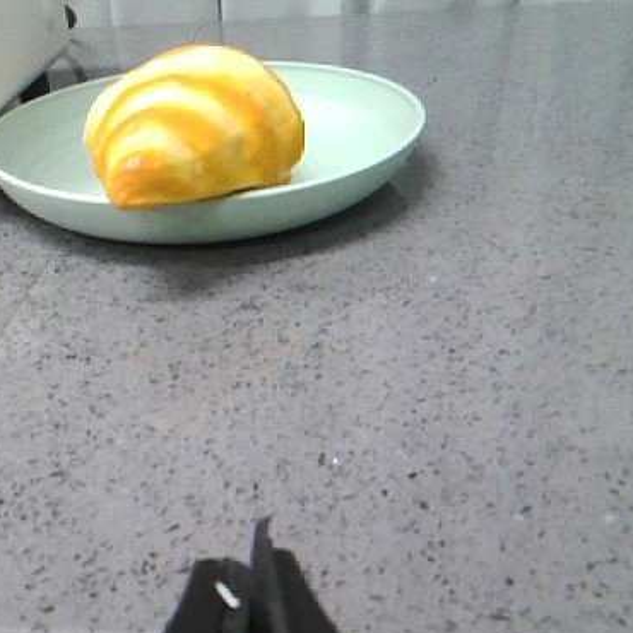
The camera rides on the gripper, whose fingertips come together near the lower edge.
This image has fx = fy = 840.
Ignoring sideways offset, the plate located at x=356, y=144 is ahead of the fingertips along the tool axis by 316 millimeters.
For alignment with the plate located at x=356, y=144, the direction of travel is right.
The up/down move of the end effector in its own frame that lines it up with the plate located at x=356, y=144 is 40 millimeters up.
